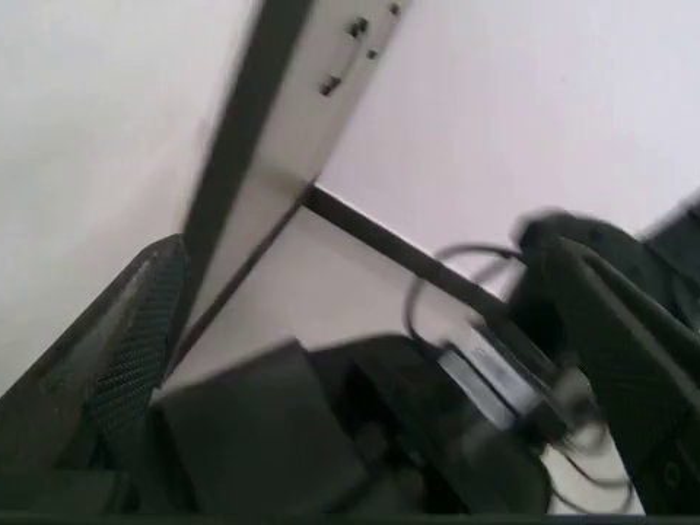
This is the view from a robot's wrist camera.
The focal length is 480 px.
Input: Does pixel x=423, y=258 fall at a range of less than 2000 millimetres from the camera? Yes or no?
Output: Yes.
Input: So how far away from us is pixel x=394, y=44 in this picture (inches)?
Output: 32.5 inches.
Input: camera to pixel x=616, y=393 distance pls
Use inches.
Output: 3.9 inches.
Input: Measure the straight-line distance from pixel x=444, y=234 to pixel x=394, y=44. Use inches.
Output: 15.2 inches.
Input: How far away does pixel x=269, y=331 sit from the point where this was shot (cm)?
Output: 83.3 centimetres.
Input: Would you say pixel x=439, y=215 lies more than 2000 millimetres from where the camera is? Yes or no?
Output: No.
